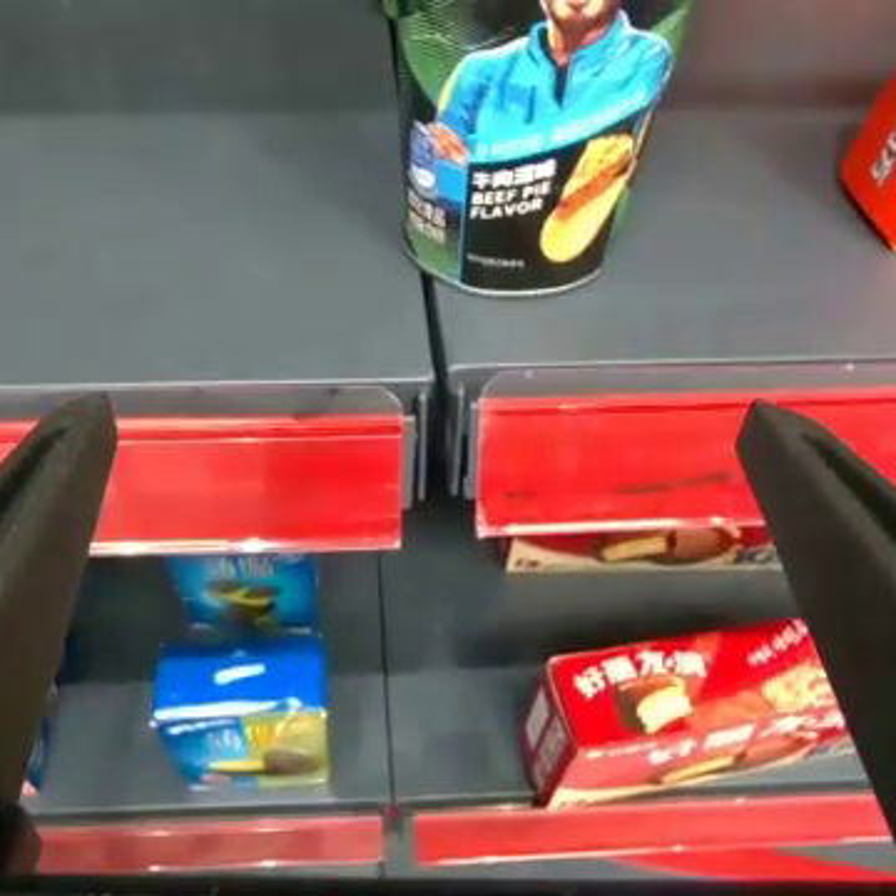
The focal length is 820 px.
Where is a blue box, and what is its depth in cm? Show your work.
Pixel: (242, 693)
Edge pixels: (152, 715), (324, 710)
Size in pixels = √((324 − 152)² + (715 − 710)²) = 172 px
True size ≈ 9.1 cm
Distance from the camera = focal length × true size ÷ size in pixels = 820 × 9.1 ÷ 172 = 43.4 cm
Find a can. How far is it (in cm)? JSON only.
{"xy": [536, 75], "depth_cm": 18.5}
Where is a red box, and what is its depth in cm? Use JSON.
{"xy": [673, 710], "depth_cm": 45.3}
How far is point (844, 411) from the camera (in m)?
0.212
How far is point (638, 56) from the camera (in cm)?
18.6
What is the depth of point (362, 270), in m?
0.242
